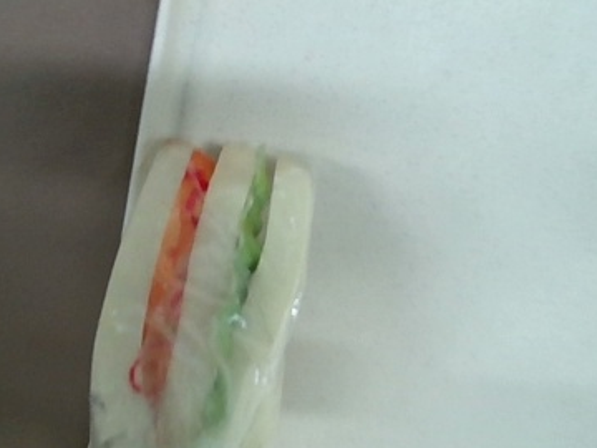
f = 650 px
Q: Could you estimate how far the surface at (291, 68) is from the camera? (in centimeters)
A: That's 21.6 centimeters.
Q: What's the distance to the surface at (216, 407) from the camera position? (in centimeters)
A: Roughly 13.1 centimeters from the viewpoint.
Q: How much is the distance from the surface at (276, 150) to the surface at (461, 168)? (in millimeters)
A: It comes to 64 millimeters.
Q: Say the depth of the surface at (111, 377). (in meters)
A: 0.136 meters.
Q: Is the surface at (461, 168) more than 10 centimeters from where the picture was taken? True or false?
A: true
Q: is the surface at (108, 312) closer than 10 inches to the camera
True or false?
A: true
